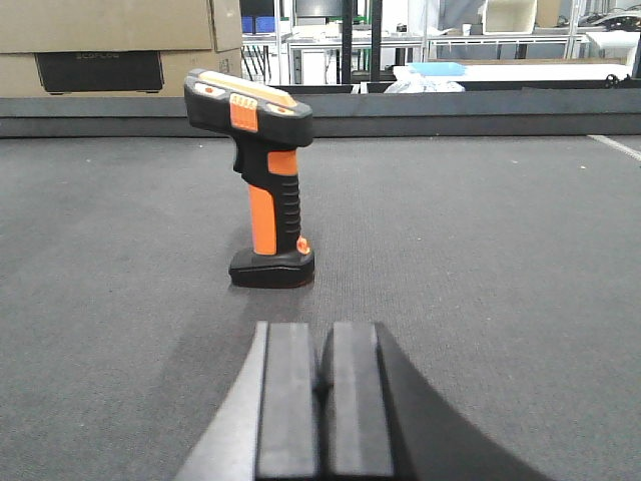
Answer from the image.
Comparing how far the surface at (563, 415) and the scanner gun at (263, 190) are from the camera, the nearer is the surface at (563, 415).
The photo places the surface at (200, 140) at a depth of 95.8 cm.
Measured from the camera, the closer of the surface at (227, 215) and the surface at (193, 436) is the surface at (193, 436).
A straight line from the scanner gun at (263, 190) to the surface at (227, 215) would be 19.4 cm long.
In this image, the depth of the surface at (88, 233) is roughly 56.5 cm.
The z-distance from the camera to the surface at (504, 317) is 38.7 cm.
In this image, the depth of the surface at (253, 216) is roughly 43.1 cm.
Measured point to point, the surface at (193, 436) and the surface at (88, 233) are 35.5 cm apart.
